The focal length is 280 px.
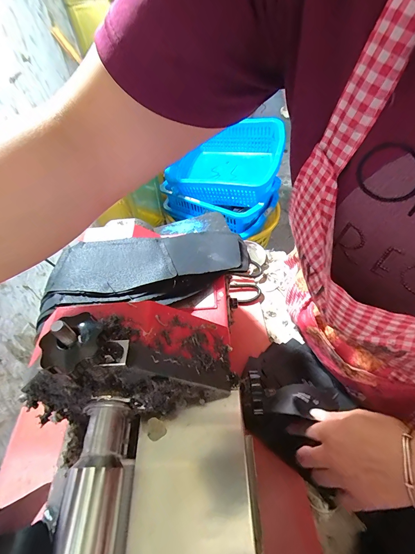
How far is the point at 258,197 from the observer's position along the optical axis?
118.1 centimetres

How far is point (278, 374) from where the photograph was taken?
18.17 inches

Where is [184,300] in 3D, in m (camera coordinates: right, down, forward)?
(-0.028, 0.029, 0.350)

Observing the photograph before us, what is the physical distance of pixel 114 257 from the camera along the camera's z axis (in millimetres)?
364

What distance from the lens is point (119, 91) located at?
203 mm

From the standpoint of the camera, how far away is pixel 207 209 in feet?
4.040

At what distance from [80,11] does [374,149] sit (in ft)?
4.534

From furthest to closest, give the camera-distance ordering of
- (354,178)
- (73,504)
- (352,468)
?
(352,468)
(73,504)
(354,178)

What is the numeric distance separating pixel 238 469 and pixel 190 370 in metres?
0.348

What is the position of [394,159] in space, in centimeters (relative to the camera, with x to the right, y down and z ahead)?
(11.3, -7.1, 16.9)

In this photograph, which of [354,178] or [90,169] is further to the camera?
[90,169]

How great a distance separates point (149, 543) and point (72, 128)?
1.752ft

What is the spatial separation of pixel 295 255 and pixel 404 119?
275 millimetres

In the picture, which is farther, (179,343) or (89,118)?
(179,343)

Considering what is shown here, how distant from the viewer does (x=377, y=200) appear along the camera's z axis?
18.5 centimetres

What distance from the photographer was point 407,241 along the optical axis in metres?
0.184

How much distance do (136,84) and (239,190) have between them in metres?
1.016

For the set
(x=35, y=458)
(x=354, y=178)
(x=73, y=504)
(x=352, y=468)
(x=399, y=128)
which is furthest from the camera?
(x=35, y=458)

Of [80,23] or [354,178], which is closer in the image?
[354,178]

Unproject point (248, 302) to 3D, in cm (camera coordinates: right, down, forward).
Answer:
(8.1, 5.0, 55.4)

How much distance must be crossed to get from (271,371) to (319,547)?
0.705 feet

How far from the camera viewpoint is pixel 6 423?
2.330 ft

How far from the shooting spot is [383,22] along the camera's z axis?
0.139 m
